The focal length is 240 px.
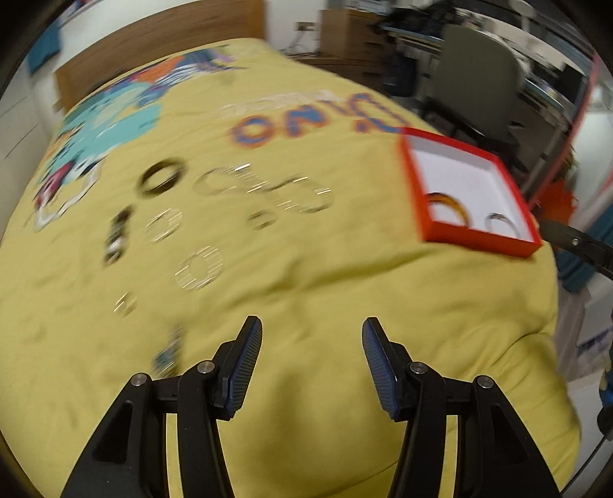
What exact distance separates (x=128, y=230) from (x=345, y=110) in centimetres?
43.0

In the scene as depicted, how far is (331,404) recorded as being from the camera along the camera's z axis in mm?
151

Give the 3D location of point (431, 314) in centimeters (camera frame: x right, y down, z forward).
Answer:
(11.0, 4.9, 19.4)

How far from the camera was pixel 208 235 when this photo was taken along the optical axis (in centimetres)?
22.8

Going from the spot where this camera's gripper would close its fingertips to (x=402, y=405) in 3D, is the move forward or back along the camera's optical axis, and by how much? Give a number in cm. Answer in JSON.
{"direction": "back", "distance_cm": 6.9}

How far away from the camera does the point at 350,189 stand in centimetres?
27.6

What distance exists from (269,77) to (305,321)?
766 millimetres

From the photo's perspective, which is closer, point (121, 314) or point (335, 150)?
point (121, 314)

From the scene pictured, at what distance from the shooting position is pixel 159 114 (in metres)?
0.436

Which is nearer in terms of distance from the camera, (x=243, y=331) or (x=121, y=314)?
(x=243, y=331)

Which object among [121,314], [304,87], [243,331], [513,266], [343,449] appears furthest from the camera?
[304,87]

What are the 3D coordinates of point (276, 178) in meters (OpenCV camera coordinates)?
(-0.044, -0.102, 0.279)

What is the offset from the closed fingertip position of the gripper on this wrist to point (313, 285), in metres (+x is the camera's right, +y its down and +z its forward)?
(0.002, -0.013, 0.080)

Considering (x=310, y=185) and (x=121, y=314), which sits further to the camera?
(x=310, y=185)

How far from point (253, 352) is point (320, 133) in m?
0.352

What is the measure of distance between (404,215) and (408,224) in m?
0.013

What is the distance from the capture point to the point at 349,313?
0.644 feet

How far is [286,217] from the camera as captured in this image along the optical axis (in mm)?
246

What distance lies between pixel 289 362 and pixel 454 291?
17.4 centimetres

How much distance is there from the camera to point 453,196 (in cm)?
29.0

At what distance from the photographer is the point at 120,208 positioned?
0.816ft

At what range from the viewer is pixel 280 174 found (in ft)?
0.930

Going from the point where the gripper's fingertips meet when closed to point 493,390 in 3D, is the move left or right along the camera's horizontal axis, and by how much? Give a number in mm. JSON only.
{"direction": "right", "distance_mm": 64}

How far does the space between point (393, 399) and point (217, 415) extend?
2.28 inches

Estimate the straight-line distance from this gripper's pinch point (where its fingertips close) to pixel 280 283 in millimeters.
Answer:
81

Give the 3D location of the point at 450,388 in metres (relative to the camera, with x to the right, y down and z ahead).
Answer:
(0.050, 0.046, 0.065)

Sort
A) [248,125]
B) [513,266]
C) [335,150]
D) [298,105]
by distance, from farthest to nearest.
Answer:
[298,105] > [248,125] > [335,150] > [513,266]
